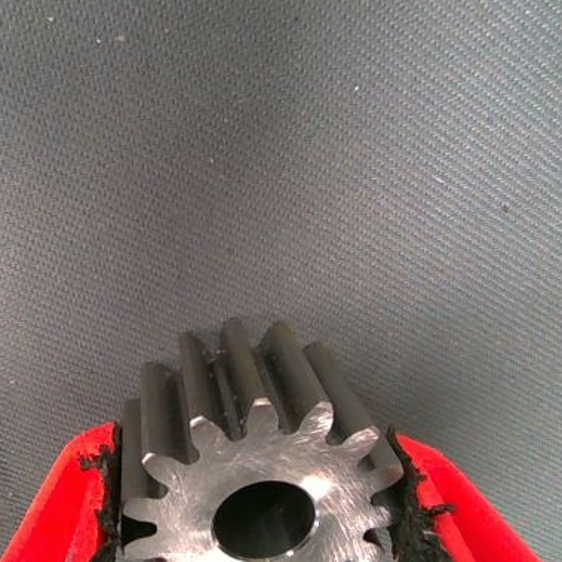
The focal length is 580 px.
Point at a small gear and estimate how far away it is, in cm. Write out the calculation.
Pixel: (254, 503)
Edge pixels: (122, 470), (401, 470)
Apparent size = 401 - 122 = 279 px
Actual size ≈ 3.9 cm
Distance from the camera = focal length × actual size / apparent size = 580 × 3.9 / 279 = 8.1 cm
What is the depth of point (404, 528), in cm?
8.2
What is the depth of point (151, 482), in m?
0.080
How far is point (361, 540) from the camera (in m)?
0.084
